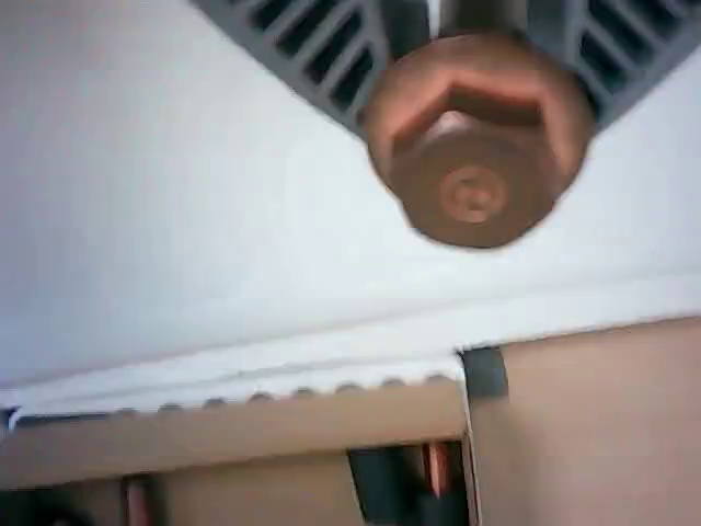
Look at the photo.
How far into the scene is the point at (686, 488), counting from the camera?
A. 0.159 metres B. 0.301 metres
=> B
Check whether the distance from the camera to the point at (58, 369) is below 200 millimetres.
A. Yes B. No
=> B
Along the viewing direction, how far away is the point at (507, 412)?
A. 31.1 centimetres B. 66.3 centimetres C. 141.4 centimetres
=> A
